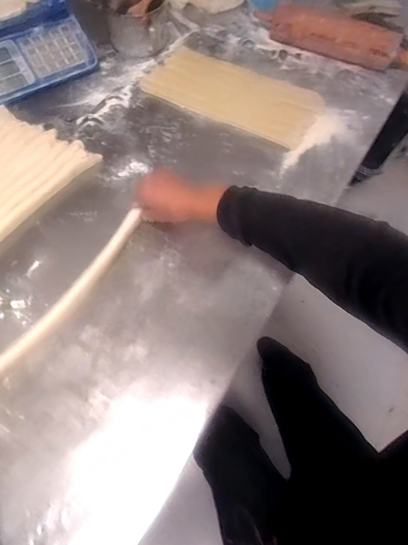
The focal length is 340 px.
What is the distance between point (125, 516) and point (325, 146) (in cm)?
74.6

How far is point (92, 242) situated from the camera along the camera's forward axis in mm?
608

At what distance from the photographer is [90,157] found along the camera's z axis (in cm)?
66.1

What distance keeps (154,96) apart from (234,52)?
26.3 cm

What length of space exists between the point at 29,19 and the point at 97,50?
0.152m

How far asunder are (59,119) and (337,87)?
2.130 feet

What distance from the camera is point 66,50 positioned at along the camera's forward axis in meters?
0.753

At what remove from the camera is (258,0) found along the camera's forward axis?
0.880 metres

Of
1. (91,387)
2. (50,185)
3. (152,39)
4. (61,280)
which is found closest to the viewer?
(91,387)

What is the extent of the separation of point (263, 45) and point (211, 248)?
62.0 centimetres

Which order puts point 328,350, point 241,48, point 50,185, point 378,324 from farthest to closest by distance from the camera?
1. point 328,350
2. point 241,48
3. point 50,185
4. point 378,324

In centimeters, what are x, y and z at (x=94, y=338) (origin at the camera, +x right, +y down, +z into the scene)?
(-16.9, 10.2, 52.1)

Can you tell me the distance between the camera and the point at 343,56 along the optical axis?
2.747ft

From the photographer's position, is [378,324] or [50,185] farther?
[50,185]

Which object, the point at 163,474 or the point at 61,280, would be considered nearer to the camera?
the point at 163,474

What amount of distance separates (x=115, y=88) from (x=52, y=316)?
554mm

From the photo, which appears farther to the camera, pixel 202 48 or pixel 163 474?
pixel 202 48

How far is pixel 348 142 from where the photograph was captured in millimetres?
731

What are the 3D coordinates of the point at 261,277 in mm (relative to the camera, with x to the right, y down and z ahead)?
(96, 8, 575)

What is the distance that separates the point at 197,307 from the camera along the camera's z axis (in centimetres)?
55.1

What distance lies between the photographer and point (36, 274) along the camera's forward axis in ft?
1.873

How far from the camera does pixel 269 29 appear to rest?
2.900 feet

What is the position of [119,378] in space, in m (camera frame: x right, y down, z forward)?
(-0.124, 0.155, 0.498)
